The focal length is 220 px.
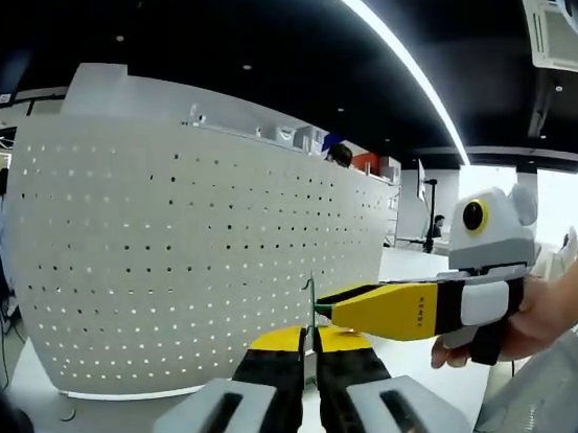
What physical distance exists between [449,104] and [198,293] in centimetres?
388.4

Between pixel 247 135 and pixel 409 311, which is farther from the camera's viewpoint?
pixel 247 135

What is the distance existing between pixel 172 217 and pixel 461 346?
0.32m

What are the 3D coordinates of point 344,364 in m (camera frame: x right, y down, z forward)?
(0.019, 0.053, 0.065)

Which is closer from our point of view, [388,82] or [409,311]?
[409,311]

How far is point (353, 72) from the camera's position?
2.26 meters

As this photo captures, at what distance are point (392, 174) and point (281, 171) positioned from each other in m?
4.83

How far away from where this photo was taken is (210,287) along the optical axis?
260mm

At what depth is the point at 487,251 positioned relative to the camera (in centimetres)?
11.1

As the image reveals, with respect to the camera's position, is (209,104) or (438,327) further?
(209,104)

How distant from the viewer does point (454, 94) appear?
86.15 inches

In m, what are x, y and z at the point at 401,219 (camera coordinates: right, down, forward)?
(2.709, 0.049, 4.841)

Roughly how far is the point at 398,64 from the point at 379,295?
113.98 inches

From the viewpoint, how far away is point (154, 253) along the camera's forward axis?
214mm

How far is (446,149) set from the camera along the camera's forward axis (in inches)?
152.83

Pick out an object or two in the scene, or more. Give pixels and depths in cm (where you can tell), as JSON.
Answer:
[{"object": "white perforated mounting plate", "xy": [178, 250], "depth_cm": 23.2}, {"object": "white tabletop", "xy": [94, 417]}, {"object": "thin green hook", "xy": [313, 300]}]

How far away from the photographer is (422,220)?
4.46m

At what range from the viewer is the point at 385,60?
1913 millimetres
